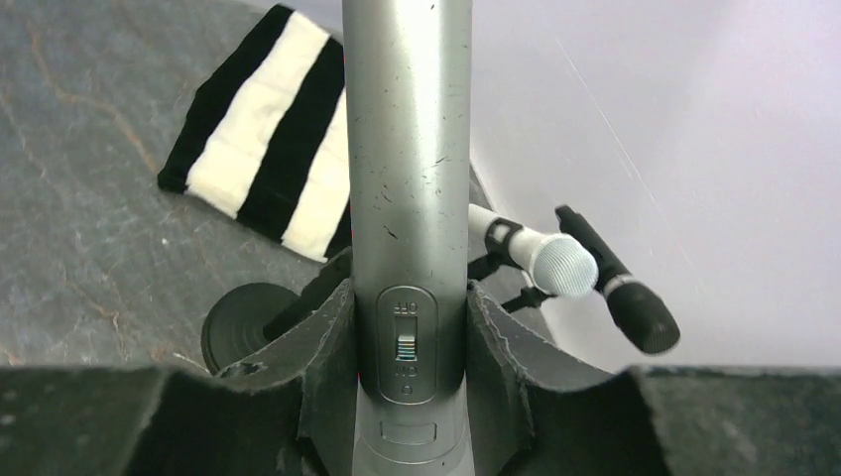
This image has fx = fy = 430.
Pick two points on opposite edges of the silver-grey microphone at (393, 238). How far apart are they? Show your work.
Actual size ≈ 3.2 cm
Edge pixels: (353, 238), (467, 238)
Apparent size = 467 − 353 = 114 px
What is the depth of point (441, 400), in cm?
12.6
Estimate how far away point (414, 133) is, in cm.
10.8
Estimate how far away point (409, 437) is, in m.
0.13
